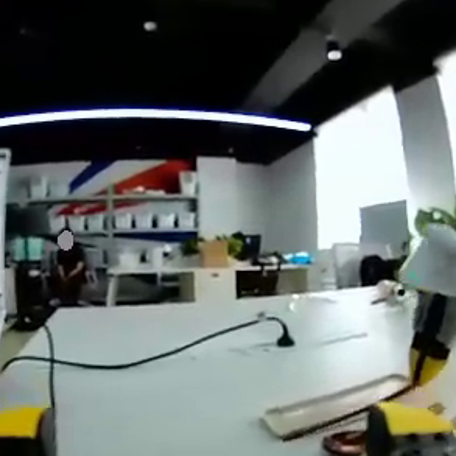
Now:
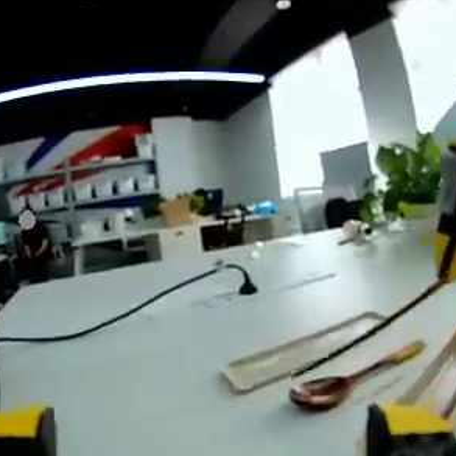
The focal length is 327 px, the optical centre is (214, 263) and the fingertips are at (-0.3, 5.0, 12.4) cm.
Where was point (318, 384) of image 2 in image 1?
[345, 436]
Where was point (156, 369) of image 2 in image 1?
[199, 409]
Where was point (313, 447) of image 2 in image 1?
out of view
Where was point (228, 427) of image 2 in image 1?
out of view
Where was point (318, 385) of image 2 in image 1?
[345, 437]
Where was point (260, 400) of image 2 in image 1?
[292, 447]
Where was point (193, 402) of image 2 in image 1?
[227, 444]
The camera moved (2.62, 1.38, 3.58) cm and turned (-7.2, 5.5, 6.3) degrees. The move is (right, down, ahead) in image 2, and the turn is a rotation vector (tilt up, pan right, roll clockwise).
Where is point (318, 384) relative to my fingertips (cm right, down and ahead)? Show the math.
In image 1: (345, 436)
Lens distortion: too large to triangulate
Estimated depth ≈ 26.6 cm
Right of the camera ≈ 9.2 cm
Down from the camera ≈ 10.7 cm
Offset = (right, down, depth) - fingertips = (9.2, 10.7, 26.6) - (-0.3, 5.0, 12.4) = (9.5, 5.7, 14.2) cm
Between the fingers? no
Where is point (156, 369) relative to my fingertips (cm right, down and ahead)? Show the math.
In image 1: (199, 409)
Lens distortion: too large to triangulate
Estimated depth ≈ 36.0 cm
Right of the camera ≈ -6.8 cm
Down from the camera ≈ 12.2 cm
Offset = (right, down, depth) - fingertips = (-6.8, 12.2, 36.0) - (-0.3, 5.0, 12.4) = (-6.5, 7.2, 23.6) cm
Between the fingers? no
